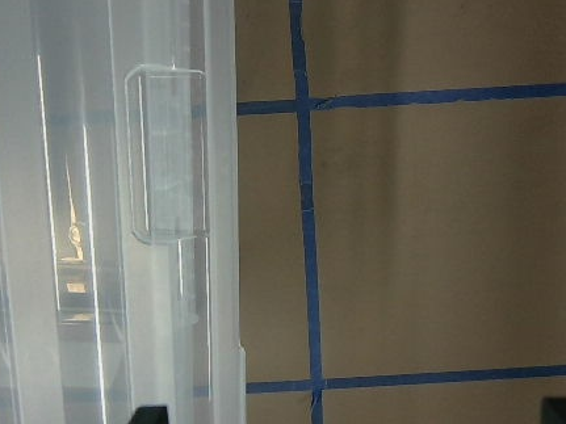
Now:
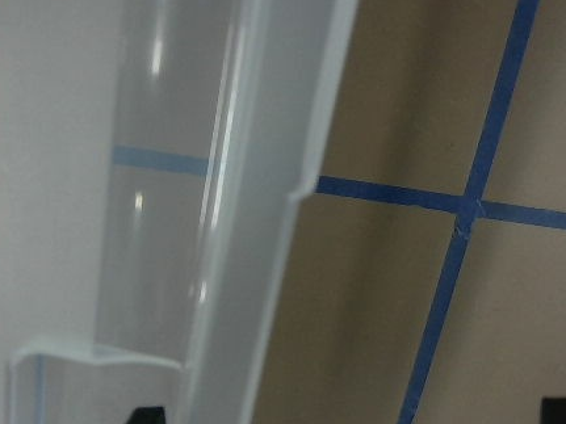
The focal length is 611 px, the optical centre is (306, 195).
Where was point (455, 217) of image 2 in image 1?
out of view
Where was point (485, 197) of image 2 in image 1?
out of view
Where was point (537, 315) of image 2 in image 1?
out of view
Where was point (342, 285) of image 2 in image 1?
[532, 166]
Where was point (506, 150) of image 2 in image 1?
out of view
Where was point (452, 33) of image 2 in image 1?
out of view
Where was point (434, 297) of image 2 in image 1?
out of view
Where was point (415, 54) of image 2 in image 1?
out of view
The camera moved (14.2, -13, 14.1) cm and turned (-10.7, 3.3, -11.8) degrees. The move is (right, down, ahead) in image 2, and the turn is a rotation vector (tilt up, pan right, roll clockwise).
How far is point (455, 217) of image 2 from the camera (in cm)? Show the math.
In image 1: out of view, so can't triangulate
Depth by eye ≈ 32.9 cm
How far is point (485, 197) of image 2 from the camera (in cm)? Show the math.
In image 1: out of view, so can't triangulate
Depth by eye ≈ 32.5 cm
